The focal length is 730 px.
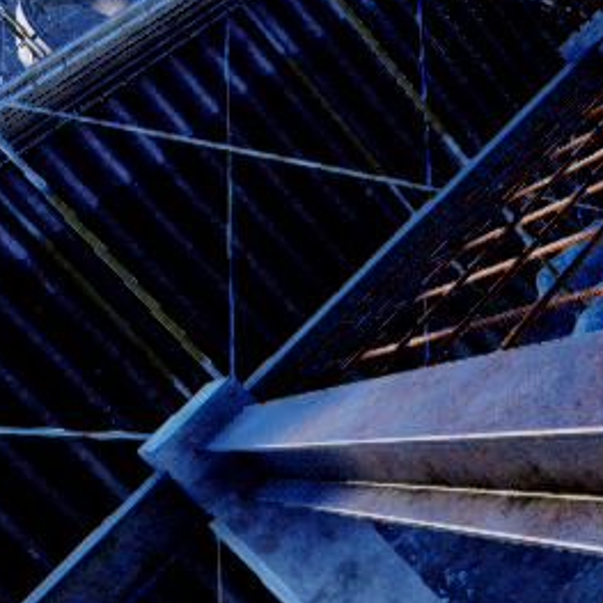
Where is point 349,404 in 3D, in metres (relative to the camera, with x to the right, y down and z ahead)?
(0.18, 0.37, 2.57)

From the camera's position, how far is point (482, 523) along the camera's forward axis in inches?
79.2

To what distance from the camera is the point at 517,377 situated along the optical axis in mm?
1726

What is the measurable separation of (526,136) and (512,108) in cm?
622

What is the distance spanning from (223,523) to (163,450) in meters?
0.55

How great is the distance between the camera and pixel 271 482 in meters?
3.82

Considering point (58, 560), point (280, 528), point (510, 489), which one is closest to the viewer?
point (510, 489)

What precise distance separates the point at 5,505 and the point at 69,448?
0.84m

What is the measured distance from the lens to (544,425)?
56.6 inches

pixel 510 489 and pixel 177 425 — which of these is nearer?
pixel 510 489

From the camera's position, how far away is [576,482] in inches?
69.0

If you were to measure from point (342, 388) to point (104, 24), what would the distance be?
19.1 feet

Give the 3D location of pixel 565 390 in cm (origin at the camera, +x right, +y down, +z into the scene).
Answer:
(55, 19, 149)

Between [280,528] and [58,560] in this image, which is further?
[58,560]

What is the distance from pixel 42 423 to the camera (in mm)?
7976

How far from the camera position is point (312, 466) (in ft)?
10.6

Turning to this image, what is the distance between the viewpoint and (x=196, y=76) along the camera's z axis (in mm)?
9511

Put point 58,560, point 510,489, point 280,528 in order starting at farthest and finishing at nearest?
point 58,560 > point 280,528 > point 510,489

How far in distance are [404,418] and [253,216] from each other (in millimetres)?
7496

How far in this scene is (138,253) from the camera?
871 cm

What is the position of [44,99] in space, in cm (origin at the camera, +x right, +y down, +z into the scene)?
(-269, -211, 803)

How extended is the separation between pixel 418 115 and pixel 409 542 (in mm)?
5948
